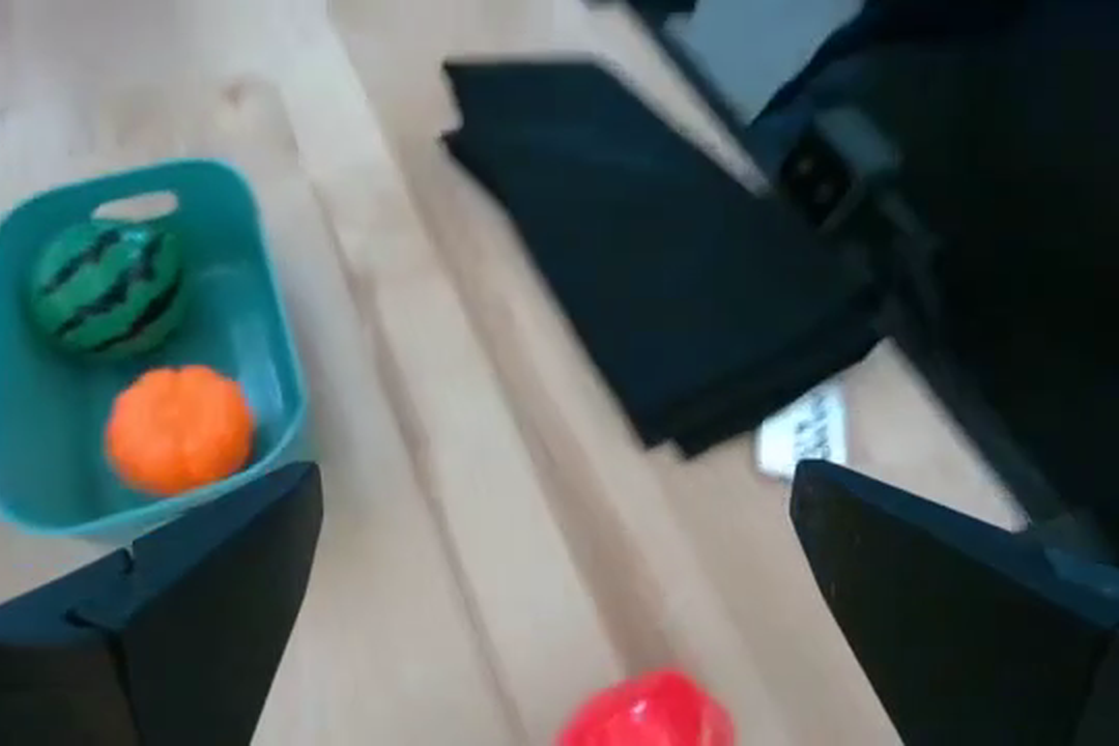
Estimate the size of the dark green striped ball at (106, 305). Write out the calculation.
Physical span ≈ 5.3 cm
Edges: (106, 220), (106, 357)
Span in the image = 357 - 220 = 137 px
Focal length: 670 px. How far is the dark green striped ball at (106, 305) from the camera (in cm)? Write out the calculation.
Distance = focal length · physical span / span in the image = 670 · 5.3 / 137 = 25.9 cm
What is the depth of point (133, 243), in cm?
25.7
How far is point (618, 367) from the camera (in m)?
0.29
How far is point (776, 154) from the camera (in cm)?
36.1
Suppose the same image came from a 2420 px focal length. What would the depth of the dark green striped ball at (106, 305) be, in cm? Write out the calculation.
Distance = focal length · physical span / span in the image = 2420 · 5.3 / 137 = 93.6 cm
